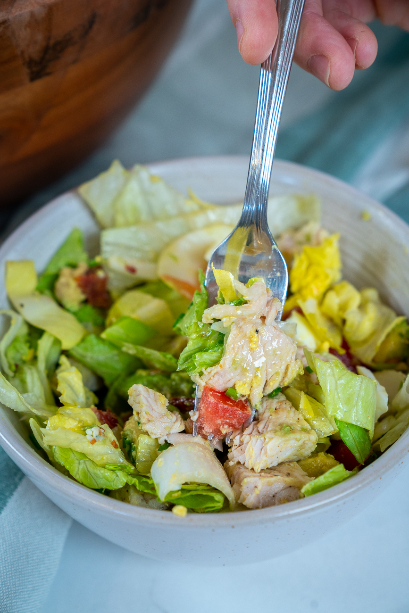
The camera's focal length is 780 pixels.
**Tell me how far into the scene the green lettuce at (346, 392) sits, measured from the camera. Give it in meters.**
~0.251 m.

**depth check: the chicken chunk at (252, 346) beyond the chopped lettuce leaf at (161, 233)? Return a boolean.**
False

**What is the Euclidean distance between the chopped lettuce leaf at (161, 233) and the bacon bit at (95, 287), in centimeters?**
~3.9 cm.

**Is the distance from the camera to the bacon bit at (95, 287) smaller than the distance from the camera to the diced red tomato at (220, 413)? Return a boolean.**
False

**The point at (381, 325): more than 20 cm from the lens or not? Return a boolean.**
True

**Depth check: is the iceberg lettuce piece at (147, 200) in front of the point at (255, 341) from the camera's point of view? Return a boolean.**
False

